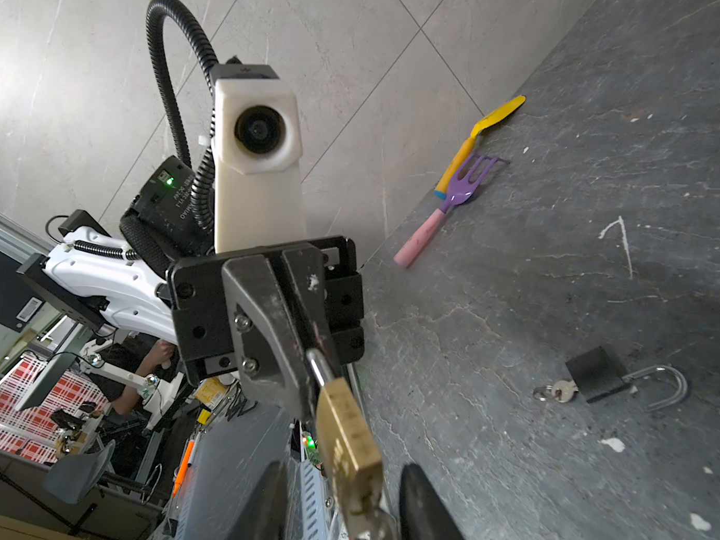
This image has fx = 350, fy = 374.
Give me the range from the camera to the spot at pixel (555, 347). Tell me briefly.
That's 0.314 meters.
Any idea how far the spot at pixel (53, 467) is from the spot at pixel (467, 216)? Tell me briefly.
That's roughly 2.996 meters.
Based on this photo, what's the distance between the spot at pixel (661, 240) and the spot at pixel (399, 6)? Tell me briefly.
It comes to 0.543 meters.
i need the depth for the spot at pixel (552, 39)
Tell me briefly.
0.686 meters.
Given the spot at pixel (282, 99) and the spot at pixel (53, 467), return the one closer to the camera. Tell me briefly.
The nearer one is the spot at pixel (282, 99).
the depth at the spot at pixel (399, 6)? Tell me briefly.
I'd say 0.617 meters.
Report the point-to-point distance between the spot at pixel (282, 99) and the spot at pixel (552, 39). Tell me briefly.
I get 0.747 meters.
